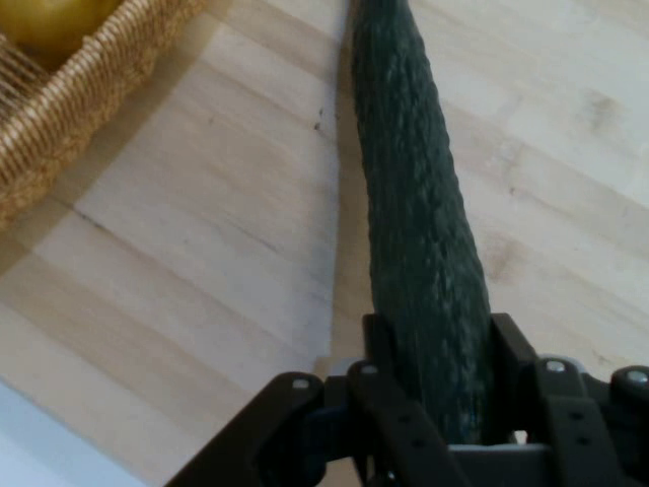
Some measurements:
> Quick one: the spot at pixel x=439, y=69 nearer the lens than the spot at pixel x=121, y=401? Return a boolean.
false
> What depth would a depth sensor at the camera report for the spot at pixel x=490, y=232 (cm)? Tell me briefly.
Depth: 27.1 cm.
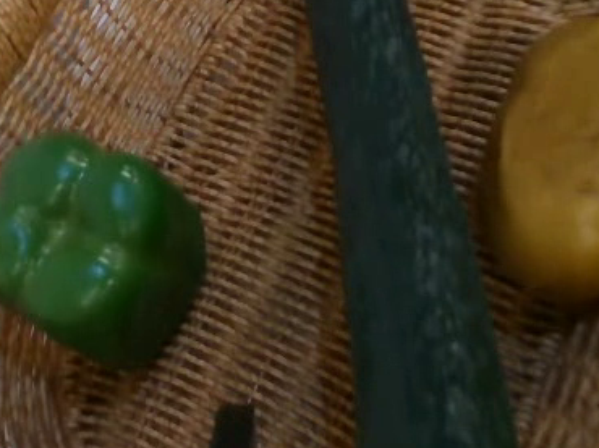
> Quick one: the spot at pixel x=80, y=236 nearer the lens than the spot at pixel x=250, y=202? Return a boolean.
true
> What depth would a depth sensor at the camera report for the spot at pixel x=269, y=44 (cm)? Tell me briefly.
Depth: 39.9 cm.
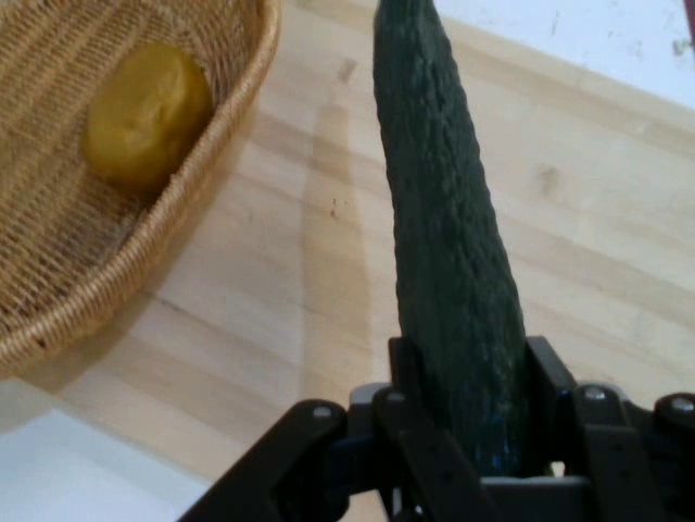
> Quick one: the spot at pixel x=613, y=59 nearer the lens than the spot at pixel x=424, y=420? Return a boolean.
false
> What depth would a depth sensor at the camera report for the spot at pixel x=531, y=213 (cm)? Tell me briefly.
Depth: 40.3 cm.
